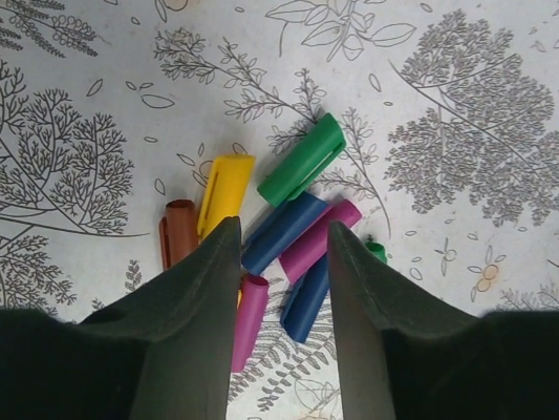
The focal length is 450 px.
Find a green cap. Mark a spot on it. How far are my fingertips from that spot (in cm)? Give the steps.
Where the fingertips would meet: pixel (287, 229), depth ≈ 14.9 cm
Green cap: pixel (320, 146), depth ≈ 17.6 cm
Forward = object depth - fingertip depth = 17.6 - 14.9 = 2.7 cm
Right of the fingertips ≈ 1.2 cm
Down from the fingertips ≈ -2.9 cm
Total distance = sqrt(forward^2 + right^2 + down^2) = sqrt(2.7^2 + 1.2^2 + (-2.9)^2) = 4.1 cm
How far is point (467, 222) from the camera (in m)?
0.224
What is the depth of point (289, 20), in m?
0.168
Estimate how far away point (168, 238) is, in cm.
17.1
